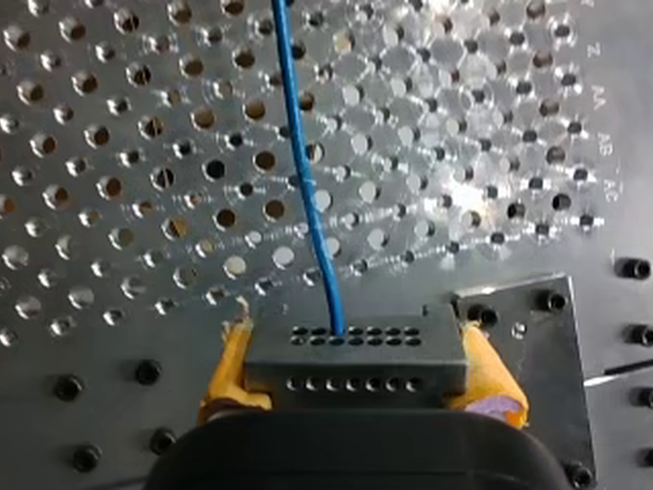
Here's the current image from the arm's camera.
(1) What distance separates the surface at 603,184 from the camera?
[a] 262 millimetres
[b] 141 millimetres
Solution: a
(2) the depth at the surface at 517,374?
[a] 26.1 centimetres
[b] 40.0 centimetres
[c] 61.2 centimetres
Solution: a
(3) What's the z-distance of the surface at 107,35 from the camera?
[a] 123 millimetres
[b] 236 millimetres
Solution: b
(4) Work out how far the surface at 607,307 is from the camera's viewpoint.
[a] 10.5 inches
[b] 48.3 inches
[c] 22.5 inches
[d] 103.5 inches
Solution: a
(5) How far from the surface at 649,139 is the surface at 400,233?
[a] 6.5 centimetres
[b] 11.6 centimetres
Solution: b
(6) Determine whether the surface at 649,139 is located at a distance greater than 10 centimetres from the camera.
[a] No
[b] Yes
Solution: b
